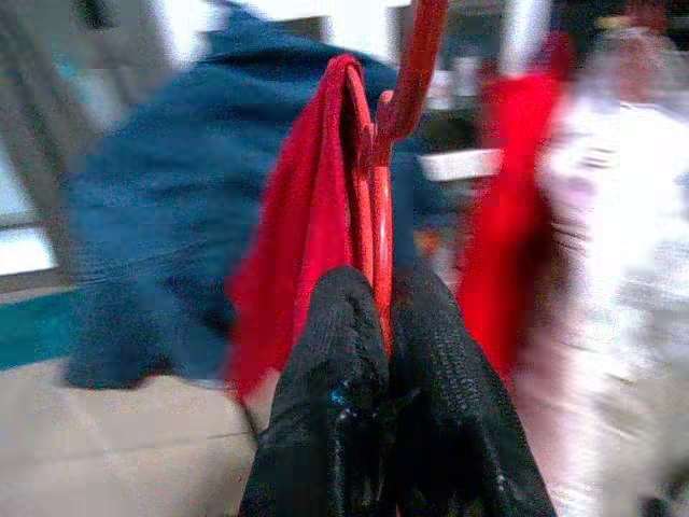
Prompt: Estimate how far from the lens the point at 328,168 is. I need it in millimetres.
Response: Around 132 mm.

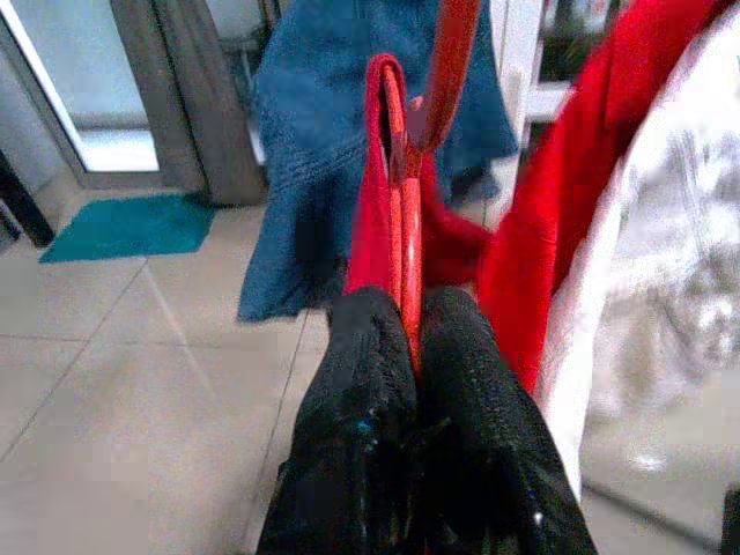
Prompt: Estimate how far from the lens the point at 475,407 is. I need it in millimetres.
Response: Around 61 mm.

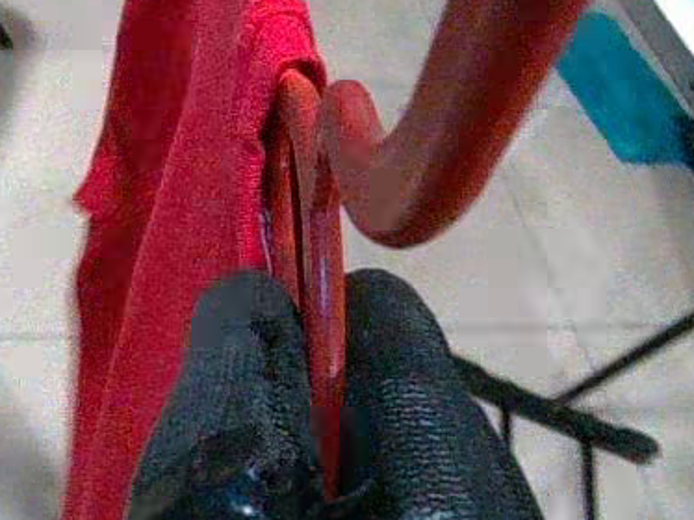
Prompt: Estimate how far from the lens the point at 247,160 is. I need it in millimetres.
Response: Around 105 mm.

